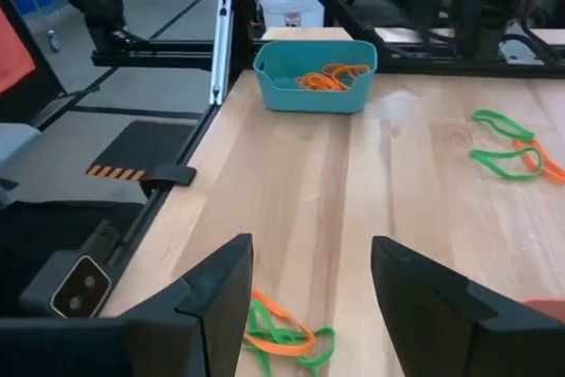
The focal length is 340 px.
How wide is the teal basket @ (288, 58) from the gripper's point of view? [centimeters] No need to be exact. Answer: 14 cm
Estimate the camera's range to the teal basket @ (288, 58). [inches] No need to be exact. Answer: 19 in
